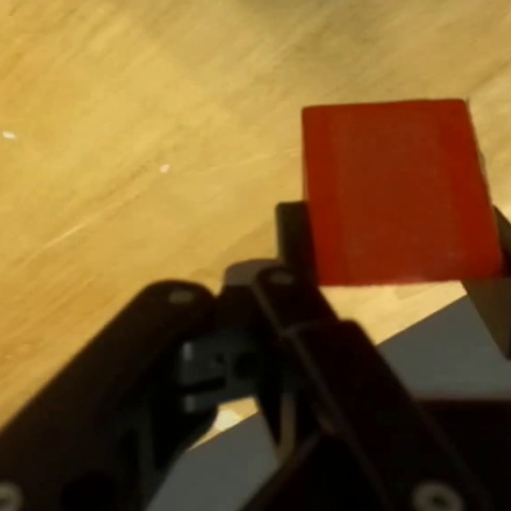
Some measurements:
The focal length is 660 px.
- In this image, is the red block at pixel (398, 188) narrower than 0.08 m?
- Yes.
